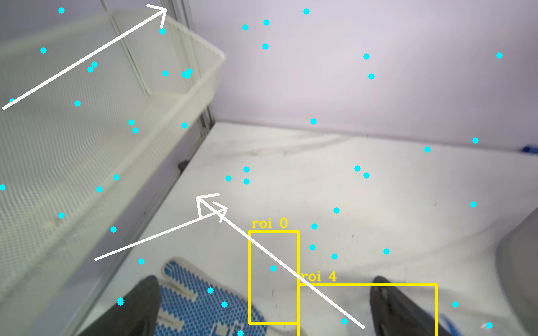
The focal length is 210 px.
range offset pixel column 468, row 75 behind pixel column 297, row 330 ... 14 centimetres
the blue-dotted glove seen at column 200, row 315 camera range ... 23 centimetres
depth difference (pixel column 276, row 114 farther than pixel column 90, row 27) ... 27 centimetres
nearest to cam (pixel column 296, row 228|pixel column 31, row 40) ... pixel column 31, row 40
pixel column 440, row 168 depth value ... 36 centimetres
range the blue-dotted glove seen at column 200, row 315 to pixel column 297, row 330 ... 11 centimetres
